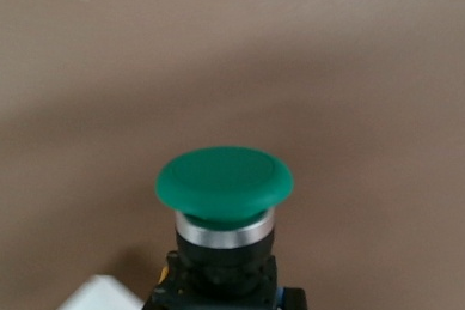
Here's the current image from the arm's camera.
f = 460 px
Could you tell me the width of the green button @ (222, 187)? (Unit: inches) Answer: 1.5
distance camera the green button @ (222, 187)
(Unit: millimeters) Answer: 129
